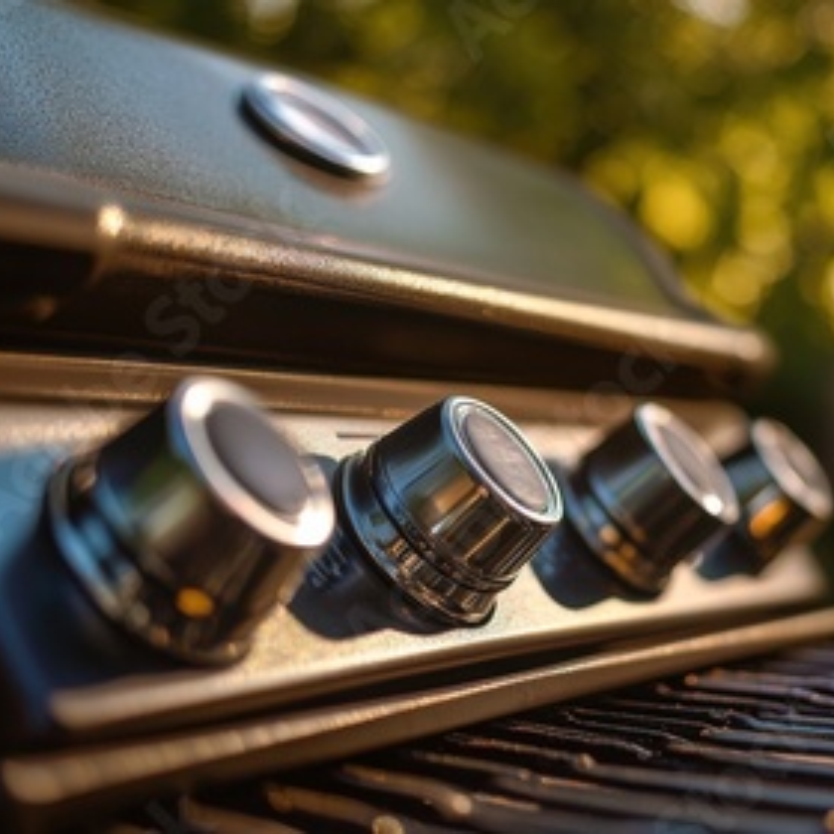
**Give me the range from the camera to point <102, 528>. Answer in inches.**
The estimated depth of point <102, 528> from the camera is 16.4 inches.

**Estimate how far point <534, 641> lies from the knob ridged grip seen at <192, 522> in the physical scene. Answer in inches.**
distance from the knob ridged grip seen at <192, 522> to point <534, 641> is roughly 4.3 inches

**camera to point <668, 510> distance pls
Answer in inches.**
The camera sees point <668, 510> at a depth of 20.9 inches.

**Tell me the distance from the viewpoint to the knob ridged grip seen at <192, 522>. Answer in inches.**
From the look of it, the knob ridged grip seen at <192, 522> is 16.1 inches from the camera.

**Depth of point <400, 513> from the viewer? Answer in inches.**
Point <400, 513> lies at roughly 18.2 inches from the camera.

